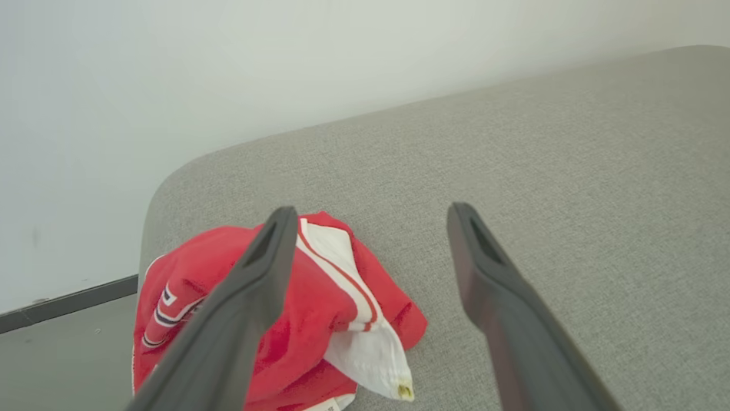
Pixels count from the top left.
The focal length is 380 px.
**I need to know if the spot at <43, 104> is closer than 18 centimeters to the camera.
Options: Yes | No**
No

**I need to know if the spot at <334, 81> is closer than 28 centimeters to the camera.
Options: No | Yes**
No

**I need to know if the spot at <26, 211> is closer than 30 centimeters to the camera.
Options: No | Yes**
No

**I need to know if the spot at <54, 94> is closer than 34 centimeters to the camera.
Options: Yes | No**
No

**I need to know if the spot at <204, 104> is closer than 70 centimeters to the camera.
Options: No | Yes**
Yes

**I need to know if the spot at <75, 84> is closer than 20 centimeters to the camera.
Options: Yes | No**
No

